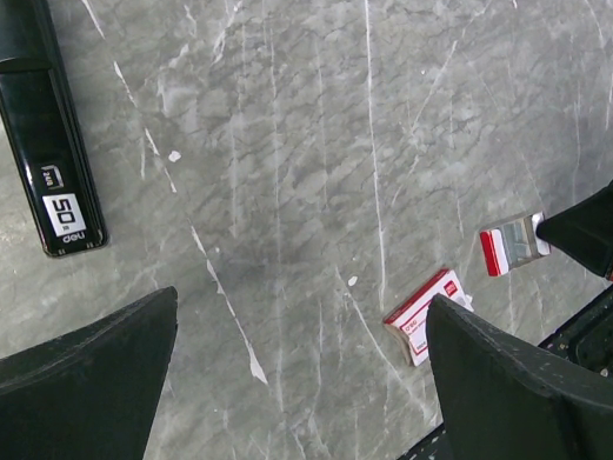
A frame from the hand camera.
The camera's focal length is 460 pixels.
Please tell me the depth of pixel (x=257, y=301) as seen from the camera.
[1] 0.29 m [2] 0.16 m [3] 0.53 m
1
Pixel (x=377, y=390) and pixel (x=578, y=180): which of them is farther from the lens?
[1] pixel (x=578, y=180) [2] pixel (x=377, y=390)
1
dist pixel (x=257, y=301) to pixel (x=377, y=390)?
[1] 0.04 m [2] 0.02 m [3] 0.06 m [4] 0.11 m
4
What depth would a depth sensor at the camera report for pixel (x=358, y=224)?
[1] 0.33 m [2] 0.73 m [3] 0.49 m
1
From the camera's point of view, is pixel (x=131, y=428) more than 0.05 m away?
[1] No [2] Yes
2
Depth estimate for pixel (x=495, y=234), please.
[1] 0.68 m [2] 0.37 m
2
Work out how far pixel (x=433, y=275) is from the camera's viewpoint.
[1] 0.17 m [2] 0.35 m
2
